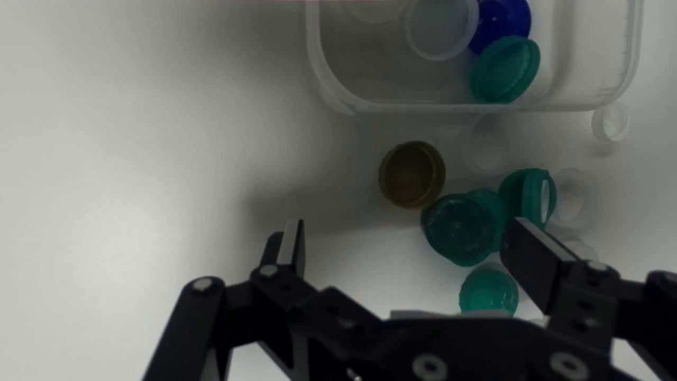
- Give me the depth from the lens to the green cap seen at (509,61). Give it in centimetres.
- approximately 21.2 cm
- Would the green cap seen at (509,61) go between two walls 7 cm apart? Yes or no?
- yes
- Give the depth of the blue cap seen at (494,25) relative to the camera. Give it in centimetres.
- approximately 21.5 cm
